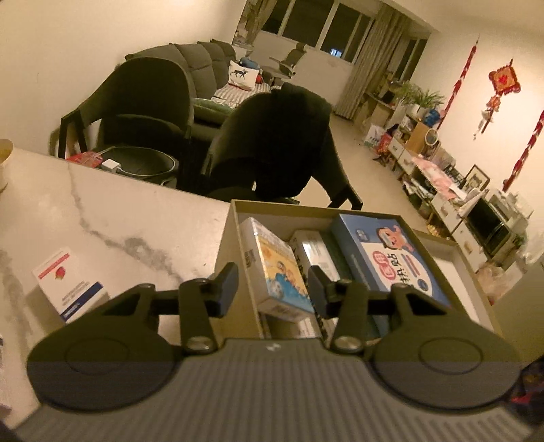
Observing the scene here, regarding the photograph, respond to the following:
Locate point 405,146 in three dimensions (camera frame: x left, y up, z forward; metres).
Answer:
(-1.703, 0.825, 2.901)

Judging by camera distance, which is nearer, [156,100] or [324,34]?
[156,100]

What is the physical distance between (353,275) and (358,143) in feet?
12.215

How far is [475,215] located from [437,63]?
2.561m

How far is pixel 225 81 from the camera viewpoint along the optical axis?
238.3 centimetres

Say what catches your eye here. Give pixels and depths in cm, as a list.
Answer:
- cartoon carton (275, 272): 18.7 cm
- storage box (238, 244): 19.7 cm

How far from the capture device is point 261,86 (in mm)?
2846

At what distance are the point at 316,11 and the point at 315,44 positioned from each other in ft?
2.310

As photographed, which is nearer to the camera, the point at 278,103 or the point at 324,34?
the point at 278,103

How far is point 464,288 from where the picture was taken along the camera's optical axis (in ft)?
1.427

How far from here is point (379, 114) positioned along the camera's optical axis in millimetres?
3843

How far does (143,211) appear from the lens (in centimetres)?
33.2

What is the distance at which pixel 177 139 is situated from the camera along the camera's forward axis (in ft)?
3.216

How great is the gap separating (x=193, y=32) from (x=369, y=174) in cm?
238.8

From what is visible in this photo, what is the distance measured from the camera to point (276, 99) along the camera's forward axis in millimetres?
783

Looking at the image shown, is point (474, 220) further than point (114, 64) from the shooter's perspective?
Yes

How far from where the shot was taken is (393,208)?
231.9cm

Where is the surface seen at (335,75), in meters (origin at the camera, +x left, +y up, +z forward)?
(-1.156, 2.535, 4.189)
